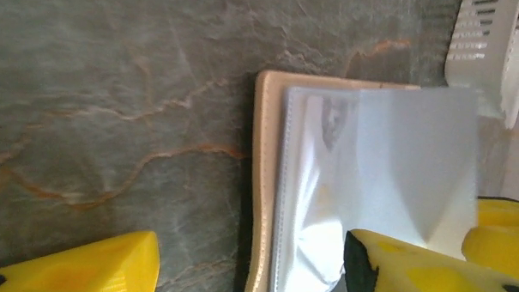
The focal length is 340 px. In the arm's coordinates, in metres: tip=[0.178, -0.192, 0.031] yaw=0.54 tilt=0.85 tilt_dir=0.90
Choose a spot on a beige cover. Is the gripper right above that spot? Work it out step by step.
Beige cover: at (272, 83)
Where the gripper would land: (193, 222)
Offset right in the image: about 0.028 m
Offset up in the image: about 0.044 m
Image right, in the arm's axes = (cos(yaw), sin(yaw)) = (cos(0.54), sin(0.54)) = (0.858, 0.514)
Image up, in the arm's axes = (-sin(yaw), cos(yaw)) = (-0.514, 0.858)
Move = offset right * image right + offset up * image up = 0.028 * (0.858, 0.514) + 0.044 * (-0.514, 0.858) = (0.001, 0.052) m
Target = tip + move = (0.178, -0.192) + (0.001, 0.052) = (0.179, -0.140) m
Length of the move = sqrt(0.001^2 + 0.052^2) = 0.052 m
Lined up (within 0.02 m)? 0.052 >= 0.02, so no
